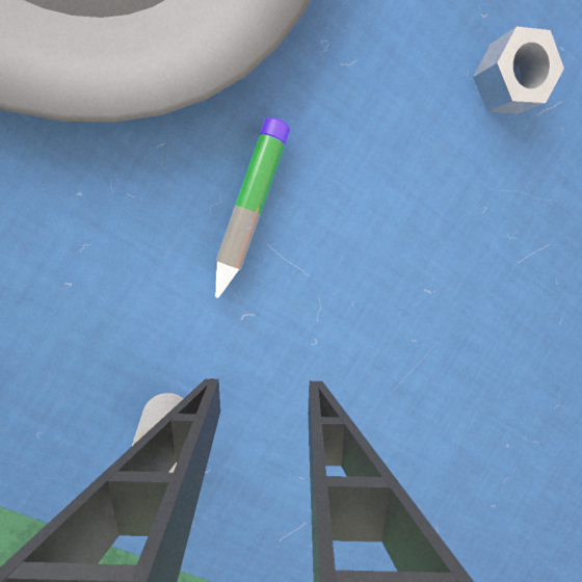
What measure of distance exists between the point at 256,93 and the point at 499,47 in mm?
141

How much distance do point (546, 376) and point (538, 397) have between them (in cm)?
1.6

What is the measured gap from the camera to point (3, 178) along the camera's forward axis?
19.0 cm

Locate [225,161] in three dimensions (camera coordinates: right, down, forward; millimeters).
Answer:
(-35, -69, 211)

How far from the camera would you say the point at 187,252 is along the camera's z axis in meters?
0.213

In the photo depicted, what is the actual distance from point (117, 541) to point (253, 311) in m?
0.152

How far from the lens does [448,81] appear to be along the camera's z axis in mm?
234

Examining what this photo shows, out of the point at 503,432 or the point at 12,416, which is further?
the point at 503,432

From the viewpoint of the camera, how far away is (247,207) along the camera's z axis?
20.3 centimetres

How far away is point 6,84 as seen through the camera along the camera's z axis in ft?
0.553

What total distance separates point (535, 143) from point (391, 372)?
0.172 meters

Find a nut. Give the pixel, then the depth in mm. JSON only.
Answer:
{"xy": [531, 67], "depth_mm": 235}

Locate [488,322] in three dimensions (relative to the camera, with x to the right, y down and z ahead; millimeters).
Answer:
(131, 21, 262)

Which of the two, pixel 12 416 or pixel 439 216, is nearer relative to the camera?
pixel 12 416

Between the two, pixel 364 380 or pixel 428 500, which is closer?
pixel 364 380

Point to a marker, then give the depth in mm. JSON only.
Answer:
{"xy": [250, 201], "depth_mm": 203}

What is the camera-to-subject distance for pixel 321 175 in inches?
8.82

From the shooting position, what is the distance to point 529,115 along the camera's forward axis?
24.9 centimetres

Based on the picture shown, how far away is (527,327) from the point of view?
27.0 centimetres
